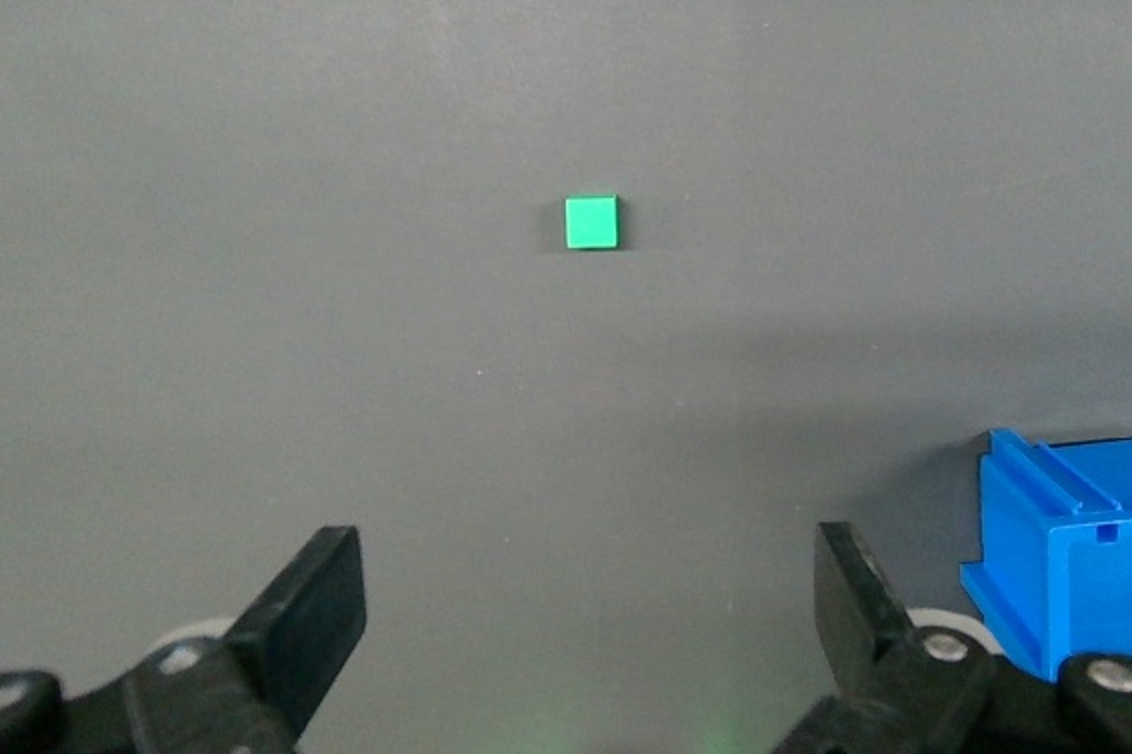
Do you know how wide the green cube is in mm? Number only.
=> 42
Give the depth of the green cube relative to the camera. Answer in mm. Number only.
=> 579
